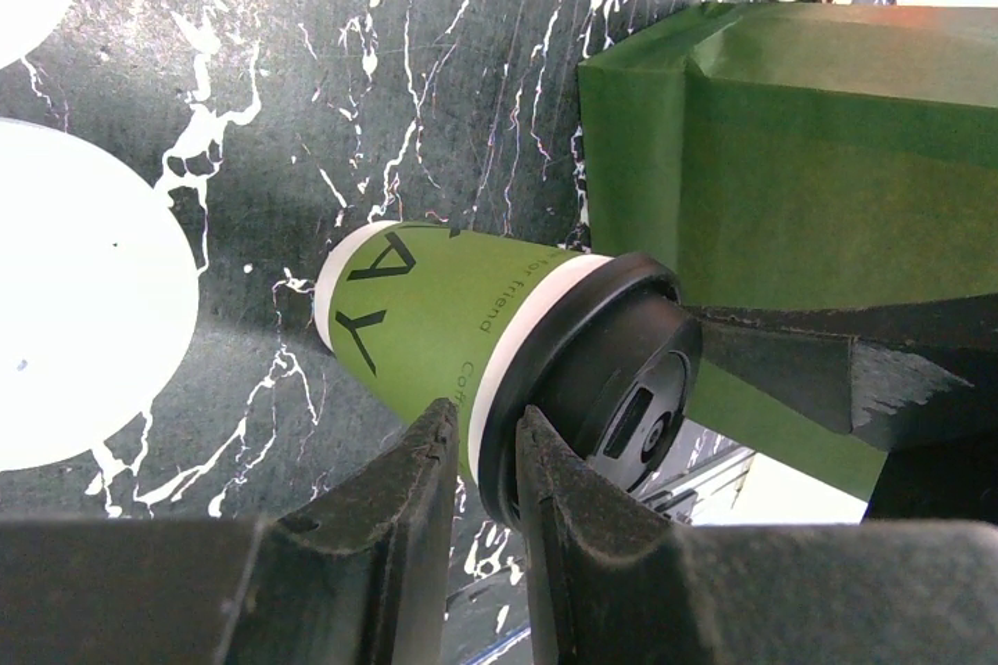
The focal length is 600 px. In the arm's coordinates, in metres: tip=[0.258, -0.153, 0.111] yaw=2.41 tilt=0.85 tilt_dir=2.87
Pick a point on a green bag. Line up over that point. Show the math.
Green bag: pixel (839, 148)
Spot straight below the gripper: (477, 406)
Error right in the image: about 0.166 m
Error up in the image: about 0.041 m
Image right, in the arm's axes = (cos(yaw), sin(yaw)) = (cos(2.41), sin(2.41)) = (-0.744, 0.668)
Image up, in the arm's axes = (-sin(yaw), cos(yaw)) = (-0.668, -0.744)
Move = error right * image right + error up * image up = 0.166 * (-0.744, 0.668) + 0.041 * (-0.668, -0.744) = (-0.151, 0.080) m
New position = tip + move = (0.258, -0.153) + (-0.151, 0.080) = (0.107, -0.073) m
Length of the move = sqrt((-0.151)^2 + 0.080^2) = 0.171 m
Lined up before moving (within 0.02 m)? 0.171 >= 0.02, so no
